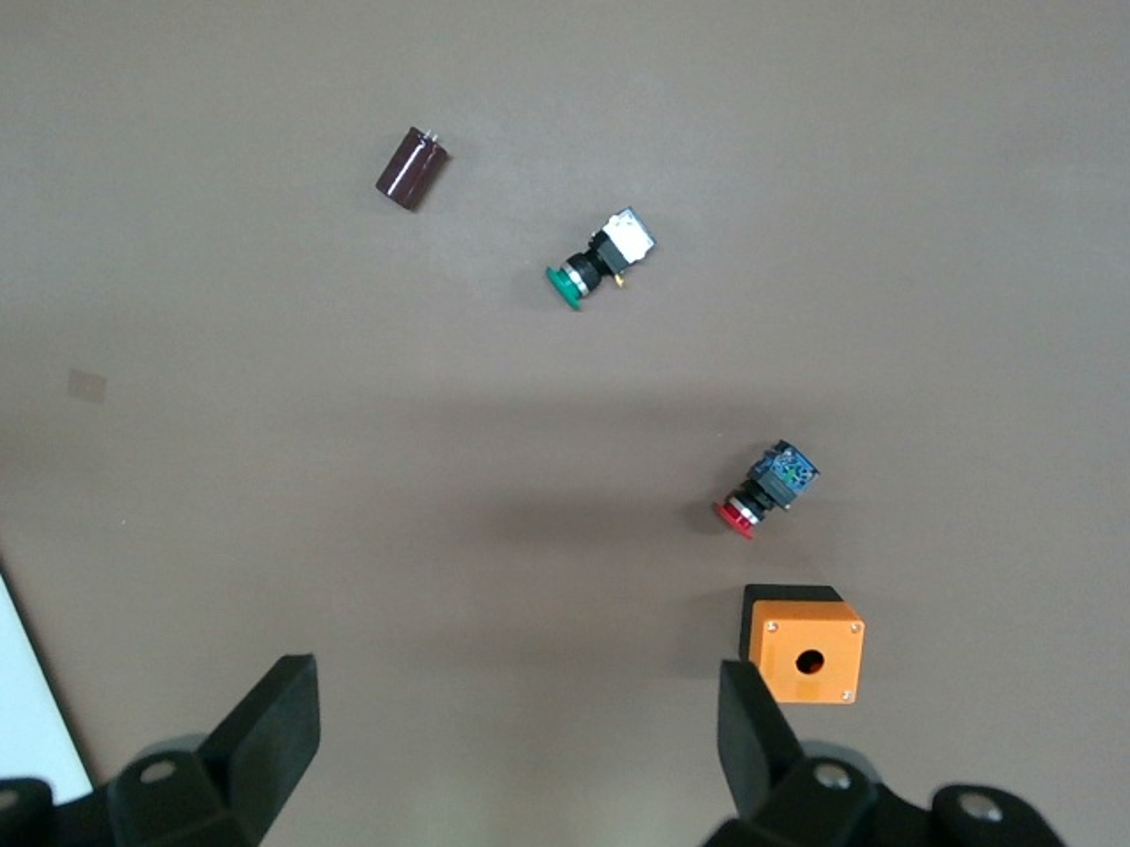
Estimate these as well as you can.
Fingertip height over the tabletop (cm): 38.9
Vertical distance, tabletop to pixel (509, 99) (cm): 0.0
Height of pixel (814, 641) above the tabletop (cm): 5.8
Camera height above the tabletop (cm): 53.6
